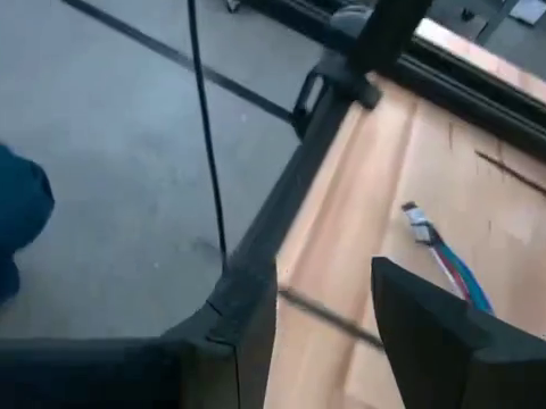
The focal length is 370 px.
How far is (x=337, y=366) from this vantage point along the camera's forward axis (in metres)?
0.170

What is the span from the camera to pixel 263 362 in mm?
83

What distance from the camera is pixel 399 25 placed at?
29.7cm

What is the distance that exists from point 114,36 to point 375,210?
1.473 m

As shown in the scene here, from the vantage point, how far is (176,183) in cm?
109.3

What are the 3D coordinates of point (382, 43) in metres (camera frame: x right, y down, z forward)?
(0.094, -0.138, 0.310)

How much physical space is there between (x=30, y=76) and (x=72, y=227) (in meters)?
0.578

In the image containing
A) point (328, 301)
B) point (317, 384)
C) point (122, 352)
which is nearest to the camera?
point (122, 352)

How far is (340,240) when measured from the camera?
0.213m

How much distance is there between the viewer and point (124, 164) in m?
1.083

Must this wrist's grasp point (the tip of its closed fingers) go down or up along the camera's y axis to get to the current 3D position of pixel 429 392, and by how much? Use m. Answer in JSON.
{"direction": "down", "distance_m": 0.018}

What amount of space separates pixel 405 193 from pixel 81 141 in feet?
3.521

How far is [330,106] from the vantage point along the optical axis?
0.290 m

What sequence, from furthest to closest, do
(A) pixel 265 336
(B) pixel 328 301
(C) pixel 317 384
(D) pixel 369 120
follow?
(D) pixel 369 120 → (B) pixel 328 301 → (C) pixel 317 384 → (A) pixel 265 336

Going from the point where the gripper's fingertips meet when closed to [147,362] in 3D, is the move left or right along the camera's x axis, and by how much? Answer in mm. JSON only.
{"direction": "left", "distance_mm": 28}

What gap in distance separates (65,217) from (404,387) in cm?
102.6

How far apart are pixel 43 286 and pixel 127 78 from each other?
759mm

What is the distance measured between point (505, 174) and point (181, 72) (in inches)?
50.58

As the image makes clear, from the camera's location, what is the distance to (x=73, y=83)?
1209mm

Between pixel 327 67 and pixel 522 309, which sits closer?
pixel 522 309

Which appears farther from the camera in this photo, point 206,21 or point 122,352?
point 206,21

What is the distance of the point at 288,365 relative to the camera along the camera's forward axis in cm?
16.4

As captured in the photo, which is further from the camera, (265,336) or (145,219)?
(145,219)

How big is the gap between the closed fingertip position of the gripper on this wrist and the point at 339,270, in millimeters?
97

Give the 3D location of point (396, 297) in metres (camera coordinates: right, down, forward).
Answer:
(0.029, 0.022, 0.086)

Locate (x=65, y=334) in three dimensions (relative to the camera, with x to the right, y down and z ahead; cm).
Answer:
(-44.2, 27.8, 80.0)

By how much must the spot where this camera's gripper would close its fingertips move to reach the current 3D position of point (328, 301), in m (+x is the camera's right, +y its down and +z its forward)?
(0.013, 0.031, 0.079)
